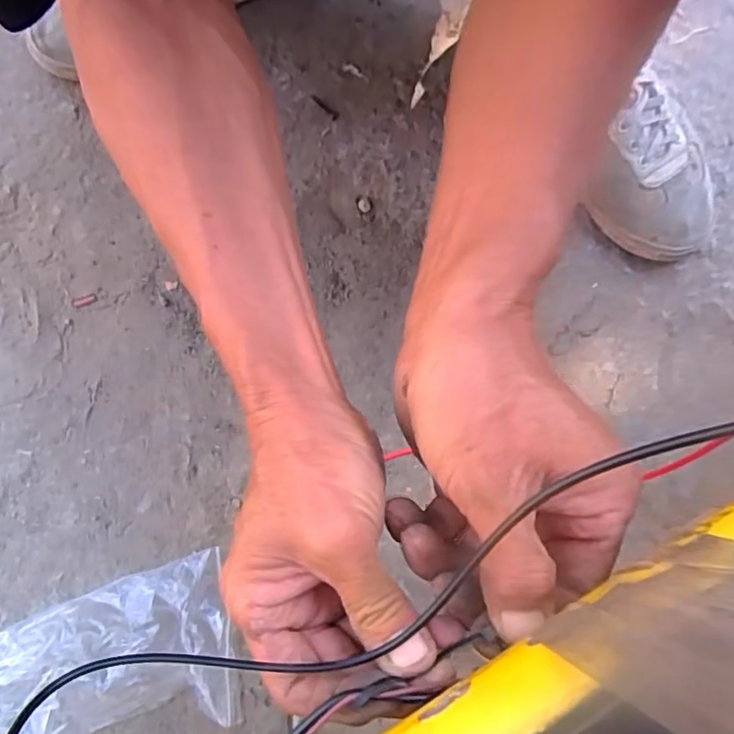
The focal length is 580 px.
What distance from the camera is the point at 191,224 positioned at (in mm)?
276

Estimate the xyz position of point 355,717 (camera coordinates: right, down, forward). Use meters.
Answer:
(-0.006, 0.131, 0.209)

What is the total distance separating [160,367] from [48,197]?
0.179 metres

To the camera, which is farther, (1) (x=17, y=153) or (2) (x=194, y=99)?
(1) (x=17, y=153)

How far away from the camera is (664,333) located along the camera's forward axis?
546 mm

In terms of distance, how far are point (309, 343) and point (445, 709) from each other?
160 millimetres

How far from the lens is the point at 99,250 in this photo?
47.5 centimetres

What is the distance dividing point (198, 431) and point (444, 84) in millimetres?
382

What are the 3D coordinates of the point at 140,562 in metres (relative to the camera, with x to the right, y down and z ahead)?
(-0.176, 0.151, 0.412)

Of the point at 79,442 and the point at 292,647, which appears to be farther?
the point at 79,442

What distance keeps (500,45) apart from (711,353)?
358 mm

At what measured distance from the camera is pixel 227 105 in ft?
0.961

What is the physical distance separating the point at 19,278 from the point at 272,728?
0.414 m

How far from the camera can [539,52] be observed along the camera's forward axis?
29.5 centimetres

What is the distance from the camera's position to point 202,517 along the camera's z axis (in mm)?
432

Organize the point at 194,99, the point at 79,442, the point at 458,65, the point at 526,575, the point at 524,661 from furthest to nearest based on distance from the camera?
the point at 79,442, the point at 458,65, the point at 194,99, the point at 526,575, the point at 524,661

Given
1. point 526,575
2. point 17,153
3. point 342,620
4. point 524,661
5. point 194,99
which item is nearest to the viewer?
point 524,661

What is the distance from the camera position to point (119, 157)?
0.294 m

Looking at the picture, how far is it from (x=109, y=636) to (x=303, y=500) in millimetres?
238

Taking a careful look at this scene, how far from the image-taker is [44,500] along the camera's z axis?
1.341ft

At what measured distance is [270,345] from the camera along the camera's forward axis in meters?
0.266

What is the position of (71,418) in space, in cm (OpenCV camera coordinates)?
(-24.1, 4.2, 43.3)

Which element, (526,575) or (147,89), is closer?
(526,575)
